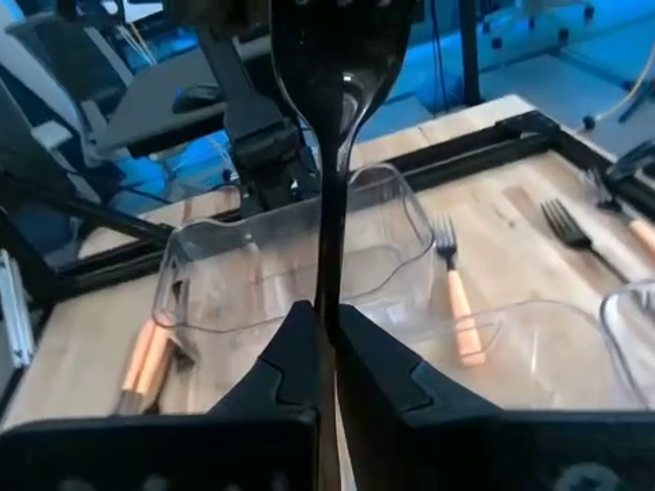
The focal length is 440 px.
Need depth of the surface at (169, 92) from the camera. Answer in a sentence. -> The surface at (169, 92) appears at a camera distance of 1.091 meters.
Is the distance from the camera to the surface at (404, 161) greater than the distance to the slim black spoon at (329, 162)? -> Yep
Of the surface at (57, 158) and the surface at (375, 201), which one is farther from the camera? Answer in a sentence. -> Comparing how far the surface at (375, 201) and the surface at (57, 158) are from the camera, the farther is the surface at (57, 158).
Range to the surface at (118, 56)? Answer in a sentence. -> From the lens, the surface at (118, 56) is about 1.787 meters away.
Less than 0.8 meters between the lens and the surface at (441, 333)? -> Yep
What depth does the camera see the surface at (455, 258) at? Answer in a sentence. -> From the lens, the surface at (455, 258) is about 0.496 meters away.
How much distance lies between the surface at (57, 158) and the surface at (455, 258), point to point? Answer in a sentence. -> The distance from the surface at (57, 158) to the surface at (455, 258) is 1.636 meters.
